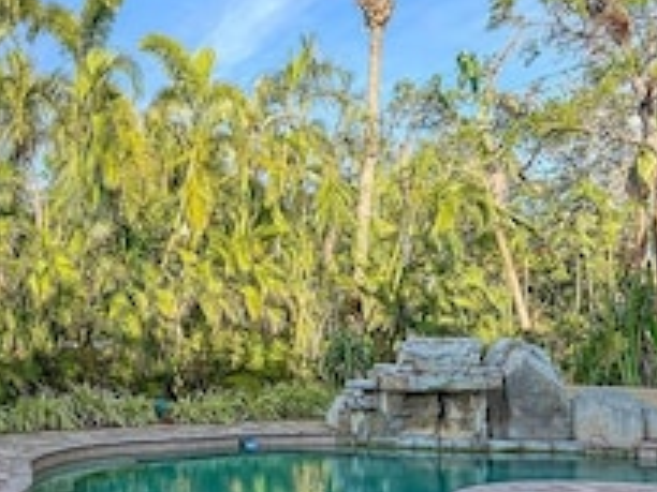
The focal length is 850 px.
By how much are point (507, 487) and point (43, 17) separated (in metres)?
11.3

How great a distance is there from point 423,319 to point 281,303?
2.80 metres

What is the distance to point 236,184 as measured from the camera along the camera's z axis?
14.6 m

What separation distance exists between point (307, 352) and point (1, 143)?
6427 mm

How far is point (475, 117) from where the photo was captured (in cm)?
2017

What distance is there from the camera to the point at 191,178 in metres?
13.9

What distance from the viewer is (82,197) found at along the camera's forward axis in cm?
1344

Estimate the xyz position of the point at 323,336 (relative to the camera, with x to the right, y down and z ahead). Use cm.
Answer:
(-19, 160, 1520)

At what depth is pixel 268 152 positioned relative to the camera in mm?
14819

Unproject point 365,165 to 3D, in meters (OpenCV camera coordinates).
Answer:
(0.49, -1.38, 15.76)

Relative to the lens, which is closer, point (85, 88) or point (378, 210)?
point (85, 88)

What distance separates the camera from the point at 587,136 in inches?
760

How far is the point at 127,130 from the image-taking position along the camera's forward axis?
13.6 m

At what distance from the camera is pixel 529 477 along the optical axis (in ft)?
35.4

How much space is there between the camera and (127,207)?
1358cm

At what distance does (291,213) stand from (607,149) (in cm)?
804

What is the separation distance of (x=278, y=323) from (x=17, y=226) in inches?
181

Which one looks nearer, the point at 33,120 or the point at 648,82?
the point at 33,120

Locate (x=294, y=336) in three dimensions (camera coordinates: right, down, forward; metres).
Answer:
(-0.66, 1.55, 14.69)

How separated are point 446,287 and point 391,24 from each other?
477cm
